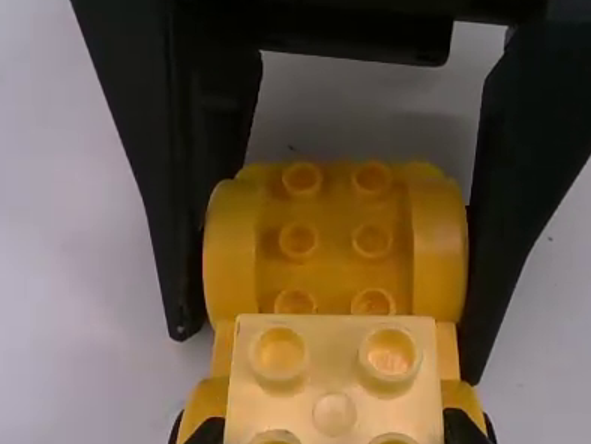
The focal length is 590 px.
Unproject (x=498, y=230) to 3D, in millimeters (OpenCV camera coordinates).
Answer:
(38, 2, 108)

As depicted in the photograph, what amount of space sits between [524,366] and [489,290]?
35 millimetres

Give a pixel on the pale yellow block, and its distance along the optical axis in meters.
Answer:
(333, 378), 0.087 meters

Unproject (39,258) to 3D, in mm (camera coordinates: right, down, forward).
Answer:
(-68, 10, 160)

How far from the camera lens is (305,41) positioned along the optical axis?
0.468ft

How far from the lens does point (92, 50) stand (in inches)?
4.41

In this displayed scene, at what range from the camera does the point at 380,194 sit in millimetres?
126

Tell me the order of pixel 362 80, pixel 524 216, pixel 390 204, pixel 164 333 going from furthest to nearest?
1. pixel 362 80
2. pixel 164 333
3. pixel 390 204
4. pixel 524 216

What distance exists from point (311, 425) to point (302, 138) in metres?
0.106

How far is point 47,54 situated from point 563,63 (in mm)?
166

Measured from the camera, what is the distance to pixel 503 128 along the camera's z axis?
102 mm

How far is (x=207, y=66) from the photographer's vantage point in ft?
0.423

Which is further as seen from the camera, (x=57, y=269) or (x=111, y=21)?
(x=57, y=269)

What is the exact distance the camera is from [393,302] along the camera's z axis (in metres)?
0.119

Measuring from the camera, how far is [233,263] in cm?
12.1

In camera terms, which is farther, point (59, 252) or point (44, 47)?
point (44, 47)

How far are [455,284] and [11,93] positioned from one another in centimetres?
15.3

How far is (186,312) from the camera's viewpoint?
0.135m
